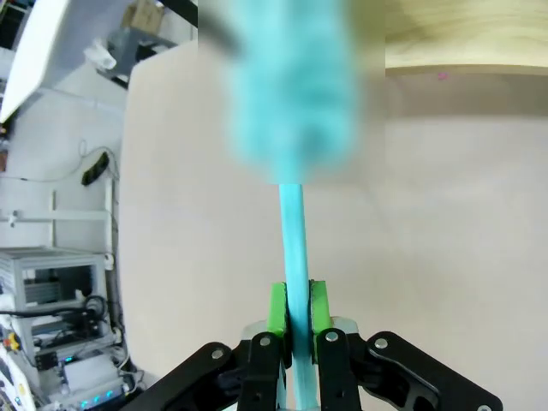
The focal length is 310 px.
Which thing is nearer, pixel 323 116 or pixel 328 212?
pixel 323 116

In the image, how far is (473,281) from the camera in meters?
0.298

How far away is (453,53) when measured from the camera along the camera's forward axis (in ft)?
0.559

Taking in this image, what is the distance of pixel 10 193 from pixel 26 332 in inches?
112.57

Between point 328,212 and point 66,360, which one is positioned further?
point 66,360

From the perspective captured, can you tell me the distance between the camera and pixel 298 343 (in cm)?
12.6

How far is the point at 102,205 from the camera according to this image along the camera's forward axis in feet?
6.301

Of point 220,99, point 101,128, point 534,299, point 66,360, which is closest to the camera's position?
point 534,299

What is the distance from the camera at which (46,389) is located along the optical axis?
4.381 ft

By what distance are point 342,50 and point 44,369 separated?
1939mm

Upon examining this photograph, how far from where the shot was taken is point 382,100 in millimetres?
347

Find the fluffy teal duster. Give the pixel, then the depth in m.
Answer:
(291, 102), 0.127 m

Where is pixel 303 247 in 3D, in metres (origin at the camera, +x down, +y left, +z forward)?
(0.016, -0.011, 0.132)

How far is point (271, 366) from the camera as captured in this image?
0.293ft

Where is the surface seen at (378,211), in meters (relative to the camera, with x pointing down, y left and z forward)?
(0.001, -0.116, 0.347)

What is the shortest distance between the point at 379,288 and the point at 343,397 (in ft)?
0.955

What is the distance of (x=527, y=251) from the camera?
0.888ft

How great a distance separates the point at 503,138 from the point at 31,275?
212.7 cm
